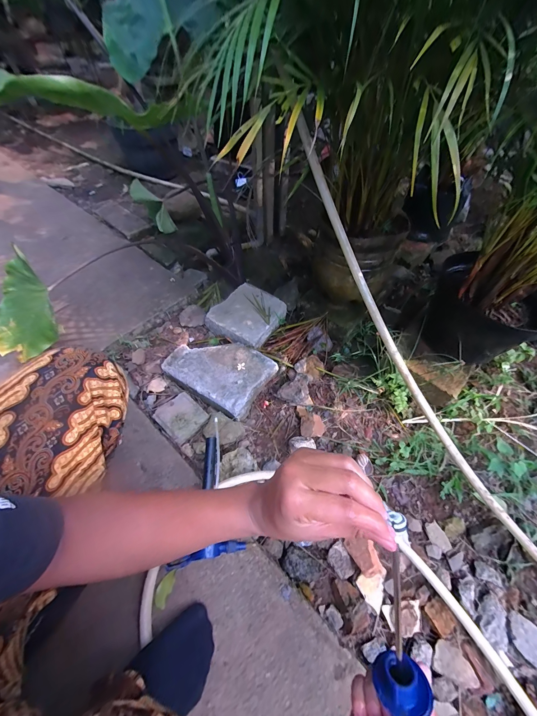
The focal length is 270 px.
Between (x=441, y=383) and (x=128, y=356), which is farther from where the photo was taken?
(x=128, y=356)

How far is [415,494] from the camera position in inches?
24.18

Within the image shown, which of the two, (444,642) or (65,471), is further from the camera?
(444,642)

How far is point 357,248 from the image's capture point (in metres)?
0.690

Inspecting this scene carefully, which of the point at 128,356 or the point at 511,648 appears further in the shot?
the point at 128,356

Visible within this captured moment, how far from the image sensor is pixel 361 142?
0.558 m

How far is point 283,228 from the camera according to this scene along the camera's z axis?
1.123 m

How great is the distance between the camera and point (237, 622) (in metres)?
0.450

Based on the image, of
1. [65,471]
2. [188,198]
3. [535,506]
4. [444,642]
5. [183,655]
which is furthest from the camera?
[188,198]

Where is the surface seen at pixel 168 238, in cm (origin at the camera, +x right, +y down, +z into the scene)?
(-43.1, -51.7, 114.7)

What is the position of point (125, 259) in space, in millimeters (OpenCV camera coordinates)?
(-552, -379, 1022)

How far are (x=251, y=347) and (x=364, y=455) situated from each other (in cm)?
41.9

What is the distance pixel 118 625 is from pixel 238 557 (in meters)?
0.213

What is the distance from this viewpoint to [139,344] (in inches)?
33.27

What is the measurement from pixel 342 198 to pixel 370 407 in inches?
22.15

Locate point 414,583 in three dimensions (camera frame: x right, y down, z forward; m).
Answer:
(0.286, 0.442, 0.520)

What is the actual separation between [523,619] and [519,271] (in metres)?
0.641

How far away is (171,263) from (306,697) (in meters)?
1.228

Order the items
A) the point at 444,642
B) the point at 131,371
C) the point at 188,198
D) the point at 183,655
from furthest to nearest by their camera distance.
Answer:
the point at 188,198, the point at 131,371, the point at 444,642, the point at 183,655

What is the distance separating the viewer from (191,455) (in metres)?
0.670

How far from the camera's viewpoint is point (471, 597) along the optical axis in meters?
0.489

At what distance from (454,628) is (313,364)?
58.5cm

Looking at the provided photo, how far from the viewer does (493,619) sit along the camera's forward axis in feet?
1.539
